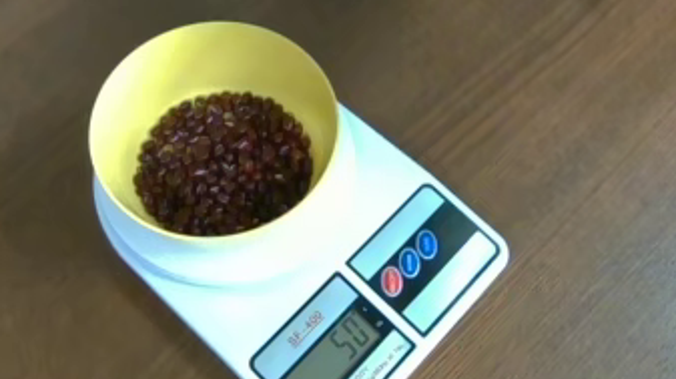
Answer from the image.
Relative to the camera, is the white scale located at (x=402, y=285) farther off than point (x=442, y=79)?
no
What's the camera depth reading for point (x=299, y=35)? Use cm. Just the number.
44.1
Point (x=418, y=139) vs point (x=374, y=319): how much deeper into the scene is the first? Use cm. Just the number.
7.2
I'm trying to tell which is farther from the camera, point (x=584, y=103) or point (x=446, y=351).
point (x=584, y=103)
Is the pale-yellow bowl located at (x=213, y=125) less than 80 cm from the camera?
yes
